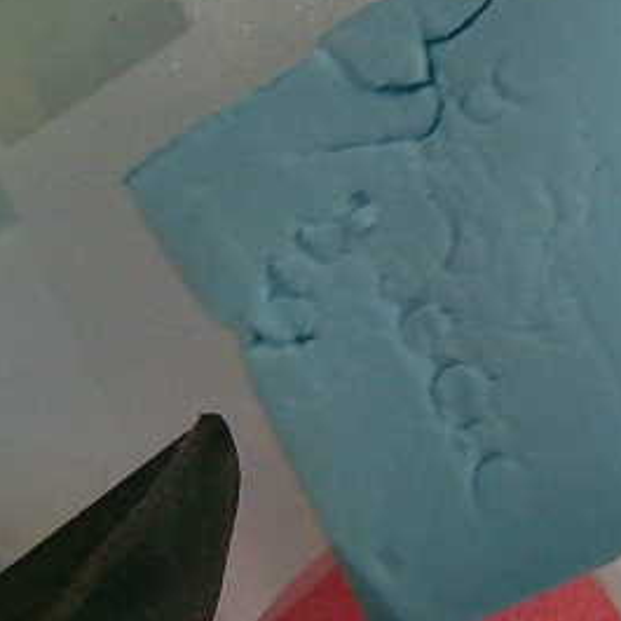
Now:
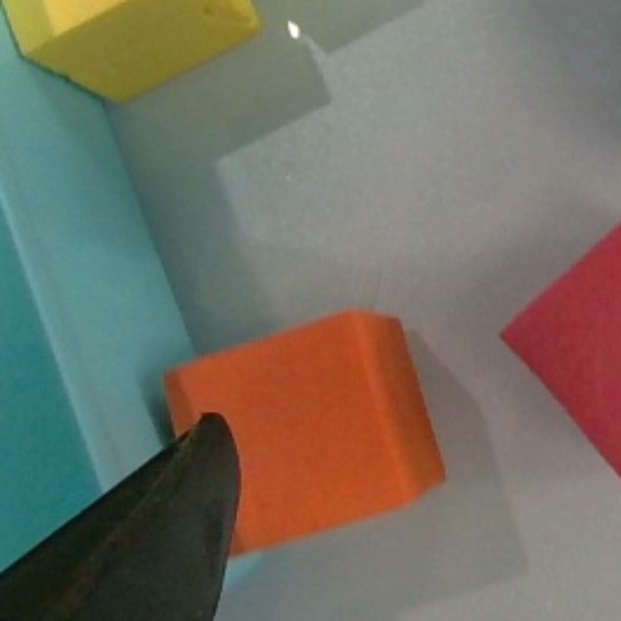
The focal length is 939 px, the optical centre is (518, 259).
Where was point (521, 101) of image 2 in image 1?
hidden
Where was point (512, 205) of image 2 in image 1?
hidden
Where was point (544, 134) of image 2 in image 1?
hidden
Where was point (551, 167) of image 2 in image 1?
hidden
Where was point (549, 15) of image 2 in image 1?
hidden
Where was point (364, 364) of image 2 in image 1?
out of view
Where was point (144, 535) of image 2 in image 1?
on the gripper
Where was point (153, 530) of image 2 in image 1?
on the gripper
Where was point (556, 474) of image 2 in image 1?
out of view
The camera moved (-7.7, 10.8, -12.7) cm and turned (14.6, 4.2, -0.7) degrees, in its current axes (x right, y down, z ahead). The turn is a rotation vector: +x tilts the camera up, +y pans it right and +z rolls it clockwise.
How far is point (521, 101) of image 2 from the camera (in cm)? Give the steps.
In image 1: hidden, so can't triangulate
Depth by eye ≈ 34.3 cm
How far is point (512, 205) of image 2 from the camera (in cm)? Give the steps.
In image 1: hidden, so can't triangulate
Depth by eye ≈ 33.7 cm
